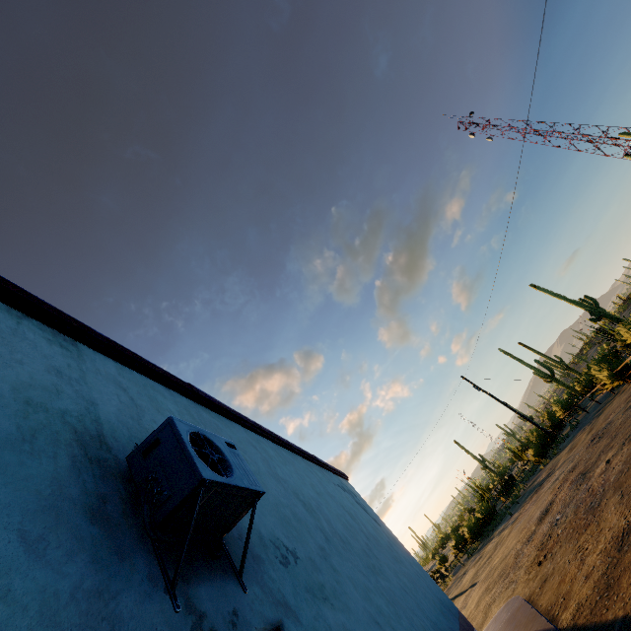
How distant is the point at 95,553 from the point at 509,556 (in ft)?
51.8

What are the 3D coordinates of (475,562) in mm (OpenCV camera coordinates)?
(10061, 15509, 19812)

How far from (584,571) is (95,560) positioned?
798 cm

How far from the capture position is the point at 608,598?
4.40 meters

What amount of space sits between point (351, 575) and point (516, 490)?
1154 inches

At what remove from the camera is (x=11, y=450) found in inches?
59.1

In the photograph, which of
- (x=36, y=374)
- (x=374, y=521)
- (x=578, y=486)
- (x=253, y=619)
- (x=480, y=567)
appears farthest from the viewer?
(x=480, y=567)

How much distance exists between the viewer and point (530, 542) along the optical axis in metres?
10.5

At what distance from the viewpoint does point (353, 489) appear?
9.86m

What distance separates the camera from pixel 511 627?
6832mm

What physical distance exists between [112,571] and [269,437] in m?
4.62

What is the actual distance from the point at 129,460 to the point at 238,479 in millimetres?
704

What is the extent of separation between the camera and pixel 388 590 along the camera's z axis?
179 inches

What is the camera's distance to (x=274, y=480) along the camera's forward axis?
170 inches

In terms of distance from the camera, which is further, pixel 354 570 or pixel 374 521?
pixel 374 521

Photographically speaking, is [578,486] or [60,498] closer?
[60,498]

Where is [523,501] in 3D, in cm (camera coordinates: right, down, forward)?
(1360, 1218, 2067)

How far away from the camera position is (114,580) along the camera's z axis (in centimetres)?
140

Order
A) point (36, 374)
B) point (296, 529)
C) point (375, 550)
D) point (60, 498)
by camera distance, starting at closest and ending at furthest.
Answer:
1. point (60, 498)
2. point (36, 374)
3. point (296, 529)
4. point (375, 550)

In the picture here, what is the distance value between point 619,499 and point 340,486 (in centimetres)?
587

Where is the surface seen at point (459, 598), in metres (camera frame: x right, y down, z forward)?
(7.34, 14.40, 16.03)

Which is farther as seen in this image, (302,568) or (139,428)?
(302,568)

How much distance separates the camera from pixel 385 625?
341 cm
